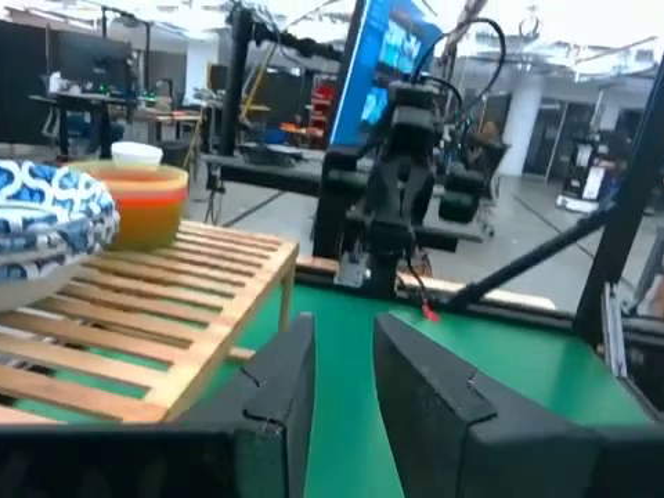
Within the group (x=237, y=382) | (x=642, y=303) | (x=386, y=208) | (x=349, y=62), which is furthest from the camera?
(x=642, y=303)

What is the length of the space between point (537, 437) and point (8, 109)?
5770mm

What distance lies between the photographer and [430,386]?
0.07 meters

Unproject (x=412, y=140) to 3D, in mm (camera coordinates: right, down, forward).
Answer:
(94, -127, 534)

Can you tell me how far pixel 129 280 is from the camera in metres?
0.35

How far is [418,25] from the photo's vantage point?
1.26 meters

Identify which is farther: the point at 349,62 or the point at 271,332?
the point at 349,62

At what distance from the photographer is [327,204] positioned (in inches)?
48.60

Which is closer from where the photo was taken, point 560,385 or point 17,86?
point 560,385

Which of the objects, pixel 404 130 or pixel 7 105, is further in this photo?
pixel 7 105

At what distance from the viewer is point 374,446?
460 millimetres

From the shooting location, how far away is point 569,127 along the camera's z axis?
16.243ft

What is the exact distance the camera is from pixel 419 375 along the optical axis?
0.240 feet

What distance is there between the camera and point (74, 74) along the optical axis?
13.194ft

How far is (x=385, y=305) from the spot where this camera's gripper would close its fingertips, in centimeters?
70.8

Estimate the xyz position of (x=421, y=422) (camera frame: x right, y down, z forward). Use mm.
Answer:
(14, 28, 73)

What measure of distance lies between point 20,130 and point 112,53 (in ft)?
4.72

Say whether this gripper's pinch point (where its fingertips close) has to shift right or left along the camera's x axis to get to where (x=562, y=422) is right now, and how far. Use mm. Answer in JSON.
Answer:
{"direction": "right", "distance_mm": 27}

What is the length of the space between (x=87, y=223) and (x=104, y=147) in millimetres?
4527

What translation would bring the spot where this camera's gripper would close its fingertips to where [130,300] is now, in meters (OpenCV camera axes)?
(-0.151, 0.018, 0.210)

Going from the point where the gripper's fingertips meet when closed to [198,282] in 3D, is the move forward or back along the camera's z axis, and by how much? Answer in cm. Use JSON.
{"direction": "forward", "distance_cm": 25.7}

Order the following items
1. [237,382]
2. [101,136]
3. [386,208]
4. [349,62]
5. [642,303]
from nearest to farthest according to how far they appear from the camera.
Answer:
[237,382] → [386,208] → [349,62] → [642,303] → [101,136]

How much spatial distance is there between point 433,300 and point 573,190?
195.64 inches

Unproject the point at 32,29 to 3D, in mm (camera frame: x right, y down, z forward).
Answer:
(-2970, -2176, 4243)

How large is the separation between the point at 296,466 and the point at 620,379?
76.3 centimetres

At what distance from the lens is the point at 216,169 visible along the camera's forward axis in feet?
4.17

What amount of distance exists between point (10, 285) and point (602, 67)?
5.70 metres
